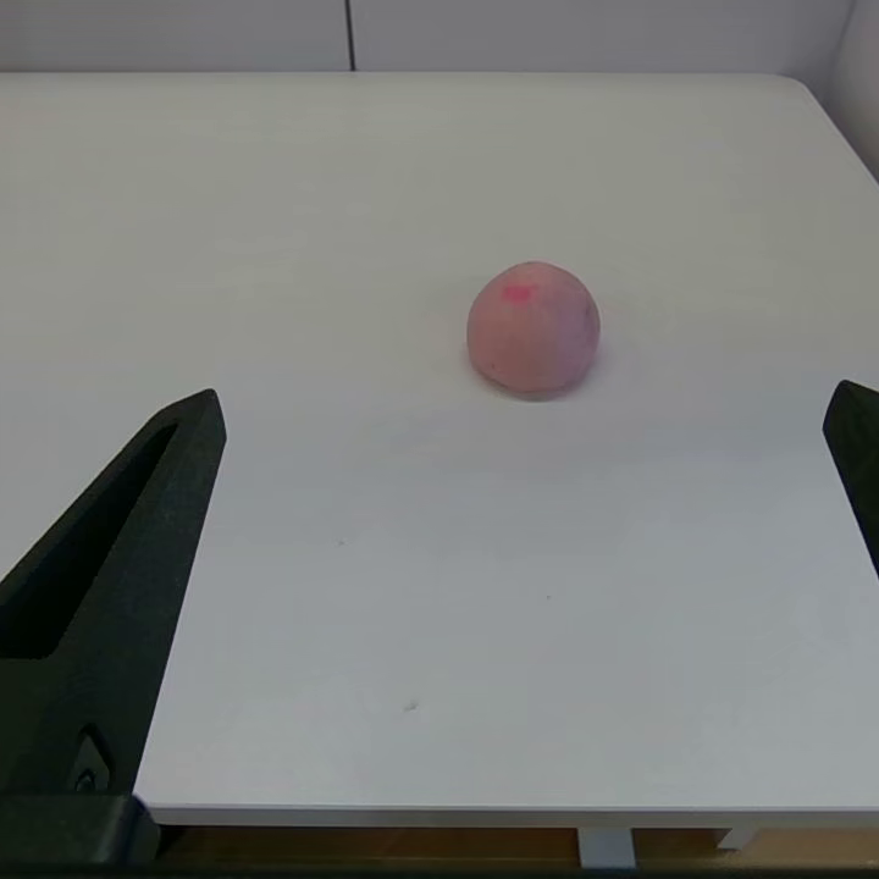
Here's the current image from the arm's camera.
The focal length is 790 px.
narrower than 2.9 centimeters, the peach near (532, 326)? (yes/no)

No.

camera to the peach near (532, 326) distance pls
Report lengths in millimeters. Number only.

357

